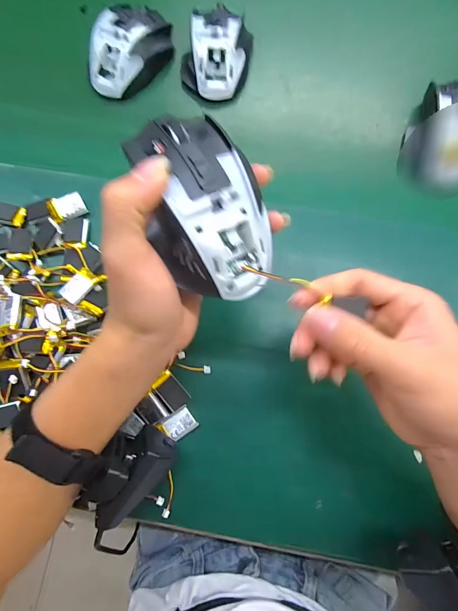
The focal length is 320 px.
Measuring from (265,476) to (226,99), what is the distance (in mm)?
384

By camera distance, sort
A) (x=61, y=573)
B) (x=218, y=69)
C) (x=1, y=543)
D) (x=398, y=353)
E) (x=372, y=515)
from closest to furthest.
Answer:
(x=398, y=353) → (x=1, y=543) → (x=372, y=515) → (x=218, y=69) → (x=61, y=573)

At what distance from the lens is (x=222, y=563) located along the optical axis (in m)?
0.354

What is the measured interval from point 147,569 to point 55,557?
0.835 meters

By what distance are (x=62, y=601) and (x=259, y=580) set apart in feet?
3.277

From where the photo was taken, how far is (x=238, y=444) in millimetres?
273

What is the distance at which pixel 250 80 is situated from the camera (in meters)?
0.367

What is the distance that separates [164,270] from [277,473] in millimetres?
200

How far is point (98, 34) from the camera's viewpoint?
33.8 centimetres

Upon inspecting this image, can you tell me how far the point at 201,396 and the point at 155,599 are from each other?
25.5cm

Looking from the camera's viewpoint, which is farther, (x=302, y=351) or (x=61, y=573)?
(x=61, y=573)

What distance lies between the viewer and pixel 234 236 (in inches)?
7.21

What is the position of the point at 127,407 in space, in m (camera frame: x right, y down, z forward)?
(-0.069, 0.070, 0.216)

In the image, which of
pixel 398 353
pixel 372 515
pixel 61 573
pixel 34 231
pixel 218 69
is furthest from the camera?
pixel 61 573

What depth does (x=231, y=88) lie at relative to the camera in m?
0.347

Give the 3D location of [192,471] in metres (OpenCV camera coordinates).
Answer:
(-0.031, 0.139, 0.265)

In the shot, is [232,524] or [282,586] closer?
[232,524]

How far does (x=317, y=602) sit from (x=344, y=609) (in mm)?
55

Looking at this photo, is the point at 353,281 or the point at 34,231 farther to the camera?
the point at 34,231

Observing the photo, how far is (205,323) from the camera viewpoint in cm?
28.2

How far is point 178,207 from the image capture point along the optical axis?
16.4 cm

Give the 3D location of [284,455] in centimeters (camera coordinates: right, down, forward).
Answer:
(4.7, 12.8, 27.0)

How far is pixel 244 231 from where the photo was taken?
0.612ft
